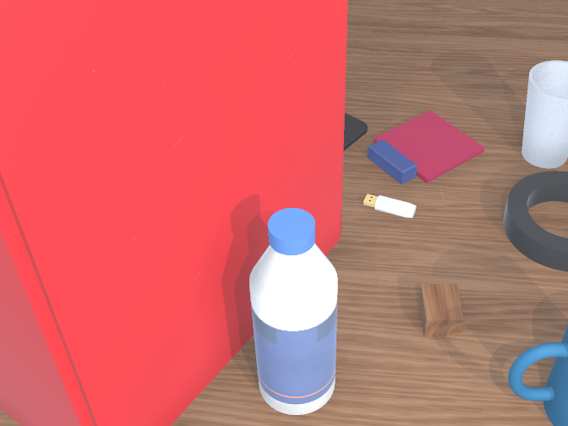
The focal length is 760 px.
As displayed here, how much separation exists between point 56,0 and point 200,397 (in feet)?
1.155

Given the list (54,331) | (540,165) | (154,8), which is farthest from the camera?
(540,165)

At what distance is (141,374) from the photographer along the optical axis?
511 mm

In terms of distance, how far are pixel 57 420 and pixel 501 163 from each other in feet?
1.646

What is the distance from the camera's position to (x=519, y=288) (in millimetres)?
659

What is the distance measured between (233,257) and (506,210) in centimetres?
29.1

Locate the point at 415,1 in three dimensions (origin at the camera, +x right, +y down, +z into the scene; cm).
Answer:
(18.0, -29.0, 103.3)

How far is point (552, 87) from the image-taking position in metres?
0.764

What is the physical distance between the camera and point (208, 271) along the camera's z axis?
1.739 ft

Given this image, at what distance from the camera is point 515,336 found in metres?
0.622

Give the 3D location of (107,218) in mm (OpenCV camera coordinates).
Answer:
(-96, 3, 417)

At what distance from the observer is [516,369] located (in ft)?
1.729

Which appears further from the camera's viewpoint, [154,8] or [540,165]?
[540,165]

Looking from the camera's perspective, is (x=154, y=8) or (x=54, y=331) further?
(x=54, y=331)

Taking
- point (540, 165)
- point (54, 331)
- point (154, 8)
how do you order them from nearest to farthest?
point (154, 8)
point (54, 331)
point (540, 165)

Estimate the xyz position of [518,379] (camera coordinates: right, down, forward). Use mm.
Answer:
(167, 119, 533)

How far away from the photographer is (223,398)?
0.590m

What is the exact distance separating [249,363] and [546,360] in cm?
23.9

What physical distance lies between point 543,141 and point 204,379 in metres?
0.411

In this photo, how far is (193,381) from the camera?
1.895 feet

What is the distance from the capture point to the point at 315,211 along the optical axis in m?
0.639

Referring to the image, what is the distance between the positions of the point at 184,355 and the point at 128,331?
81 millimetres
